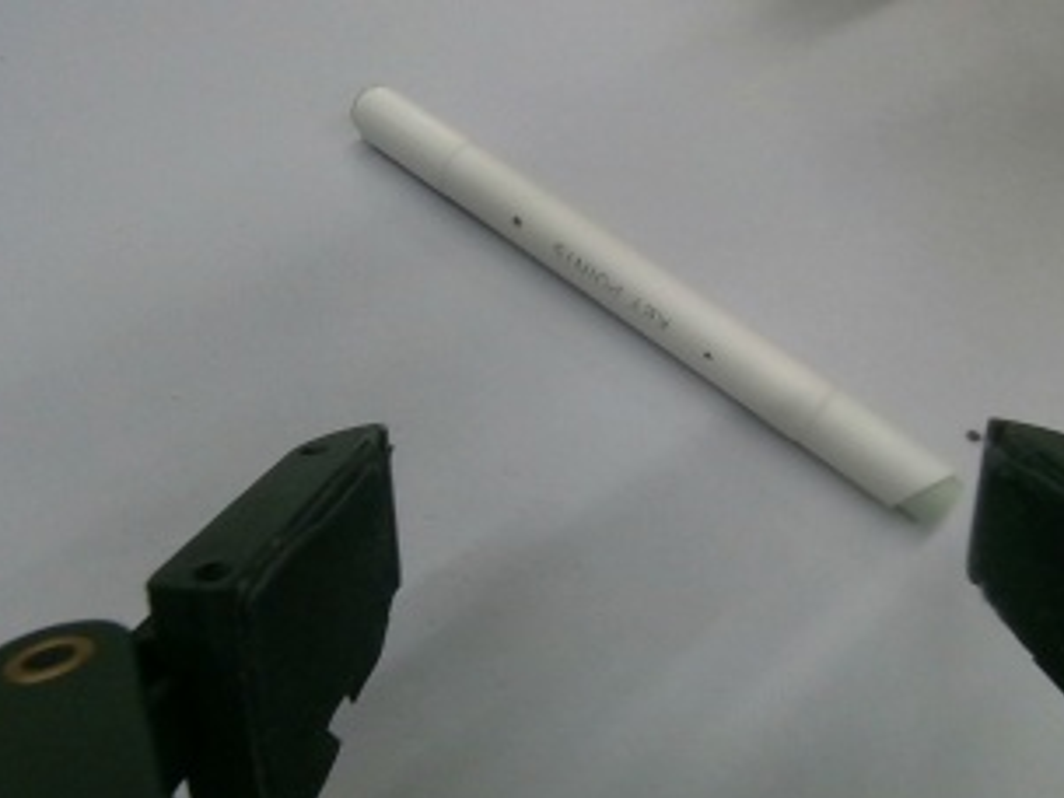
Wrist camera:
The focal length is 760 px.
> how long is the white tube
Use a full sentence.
In real life, the white tube is about 14.5 cm long.
